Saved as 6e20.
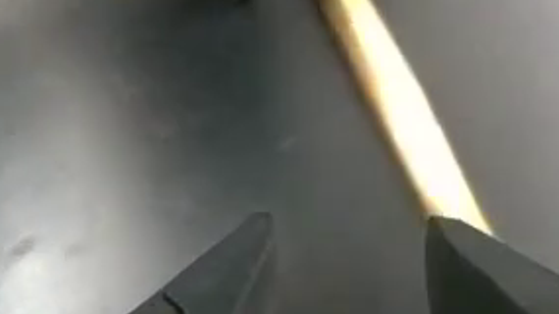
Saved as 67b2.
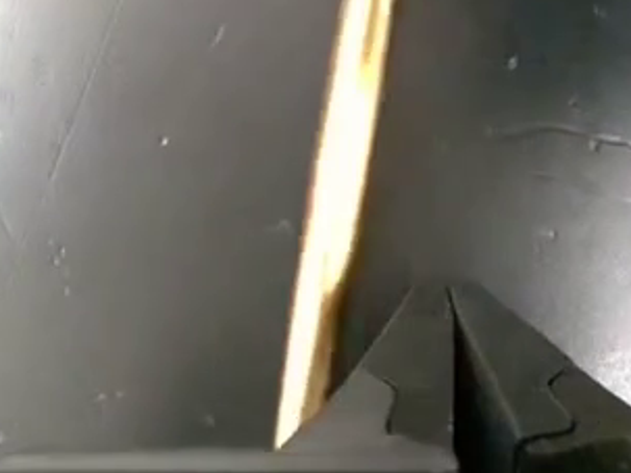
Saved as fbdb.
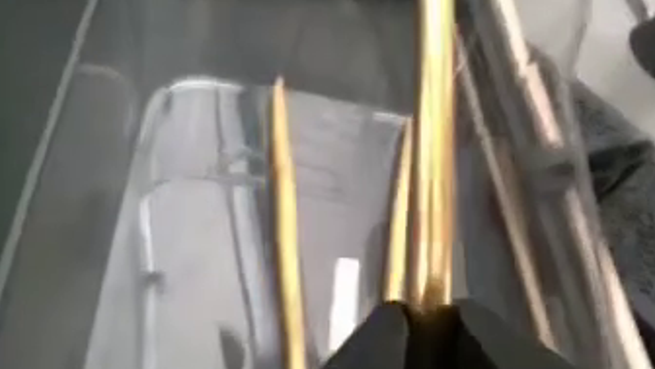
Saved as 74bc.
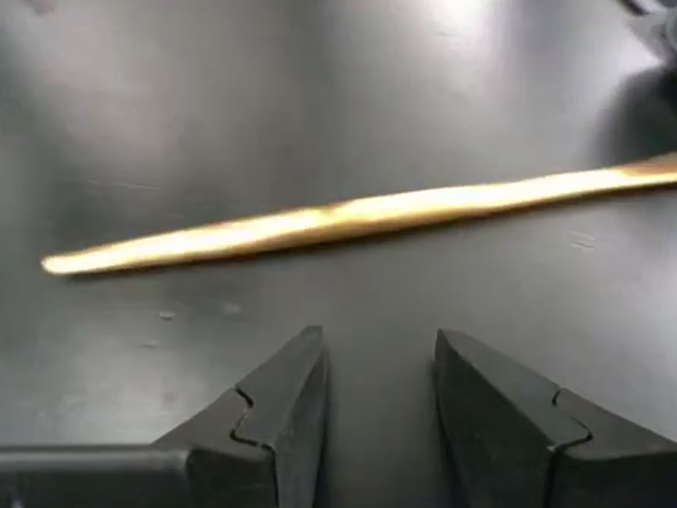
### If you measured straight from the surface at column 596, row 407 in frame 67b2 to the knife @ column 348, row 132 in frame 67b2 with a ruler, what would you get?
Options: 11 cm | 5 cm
5 cm

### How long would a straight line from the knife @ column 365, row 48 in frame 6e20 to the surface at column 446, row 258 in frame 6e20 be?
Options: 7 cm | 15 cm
7 cm

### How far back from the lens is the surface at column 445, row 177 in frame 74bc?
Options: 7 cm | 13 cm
13 cm

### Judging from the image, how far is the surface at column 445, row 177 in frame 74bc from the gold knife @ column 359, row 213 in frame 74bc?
3 cm

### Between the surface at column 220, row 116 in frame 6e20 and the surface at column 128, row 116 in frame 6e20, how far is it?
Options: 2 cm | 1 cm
2 cm

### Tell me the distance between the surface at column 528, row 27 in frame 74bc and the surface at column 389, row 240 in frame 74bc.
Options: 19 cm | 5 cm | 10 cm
10 cm

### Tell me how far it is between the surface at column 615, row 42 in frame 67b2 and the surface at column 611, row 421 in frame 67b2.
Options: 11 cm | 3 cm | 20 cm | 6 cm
6 cm

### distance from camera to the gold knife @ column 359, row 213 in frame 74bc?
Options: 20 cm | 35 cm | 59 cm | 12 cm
12 cm

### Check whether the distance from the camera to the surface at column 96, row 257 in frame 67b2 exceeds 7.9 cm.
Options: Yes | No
Yes

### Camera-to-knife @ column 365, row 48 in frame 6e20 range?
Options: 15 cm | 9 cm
15 cm

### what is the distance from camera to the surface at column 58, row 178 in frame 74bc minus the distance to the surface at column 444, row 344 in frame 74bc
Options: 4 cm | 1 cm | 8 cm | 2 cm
4 cm

